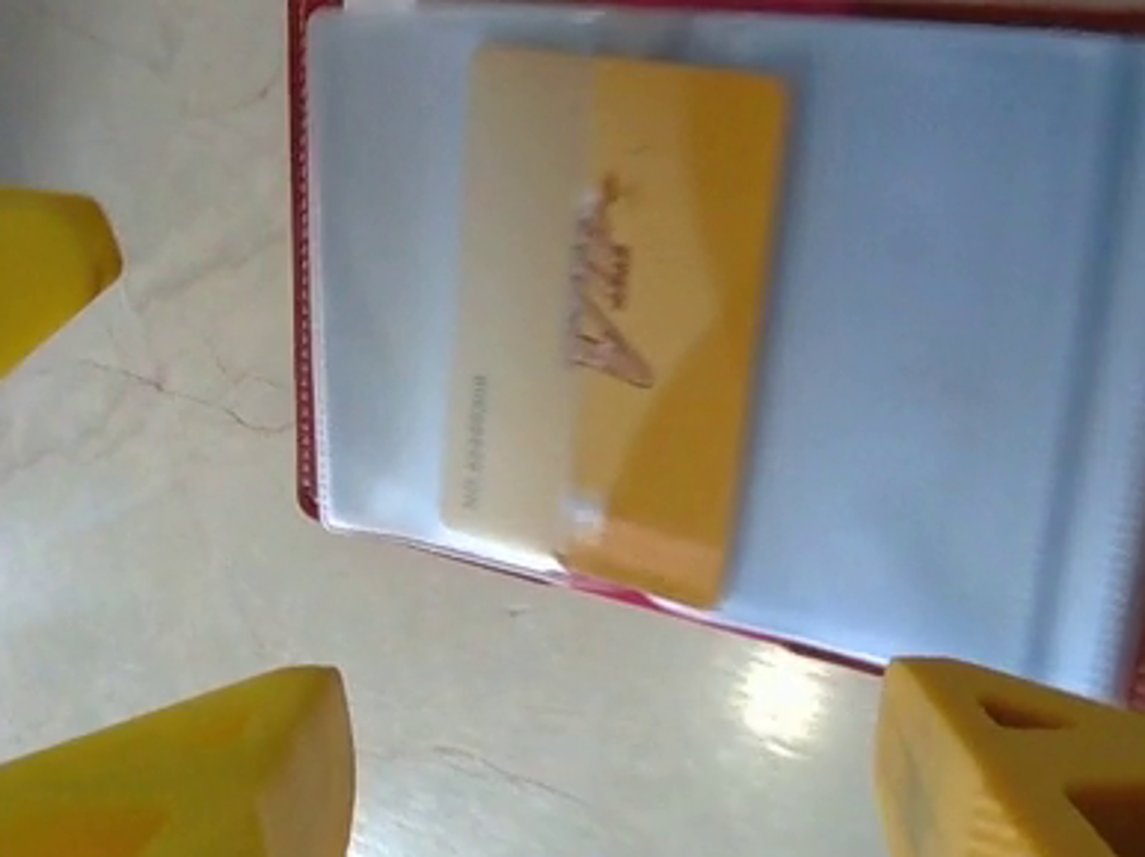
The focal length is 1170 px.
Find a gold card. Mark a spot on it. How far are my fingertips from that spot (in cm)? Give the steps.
Where the fingertips would meet: pixel (610, 728), depth ≈ 9.3 cm
Gold card: pixel (621, 173), depth ≈ 18.0 cm
Ahead = object depth - fingertip depth = 18.0 - 9.3 = 8.7 cm
Right of the fingertips ≈ 0.3 cm
Down from the fingertips ≈ -5.3 cm
Straight-line distance = √(ahead² + right² + down²) = √(8.7² + 0.3² + (-5.3)²) = 10.2 cm
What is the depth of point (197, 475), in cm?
24.8
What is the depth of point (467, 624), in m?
0.22
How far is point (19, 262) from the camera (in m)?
0.16
